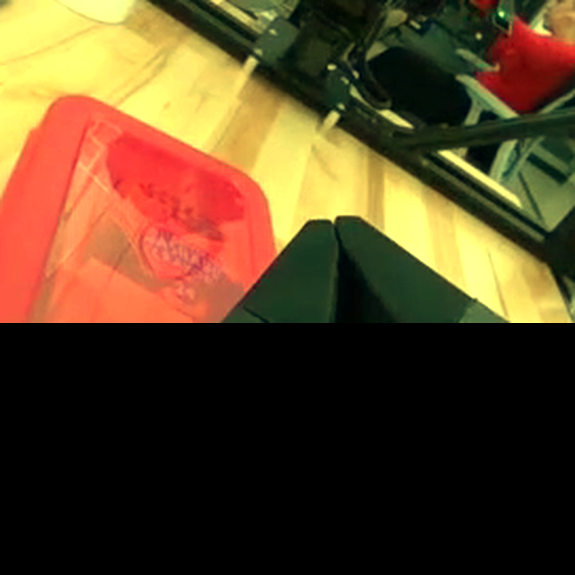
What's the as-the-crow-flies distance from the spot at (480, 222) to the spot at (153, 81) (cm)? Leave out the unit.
42.6
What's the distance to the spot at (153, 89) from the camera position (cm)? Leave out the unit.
57.3
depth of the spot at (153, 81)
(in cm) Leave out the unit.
58.5
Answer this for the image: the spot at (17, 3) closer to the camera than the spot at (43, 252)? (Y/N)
N.
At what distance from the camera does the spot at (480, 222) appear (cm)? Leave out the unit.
80.2
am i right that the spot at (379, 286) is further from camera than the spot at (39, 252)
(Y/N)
N.
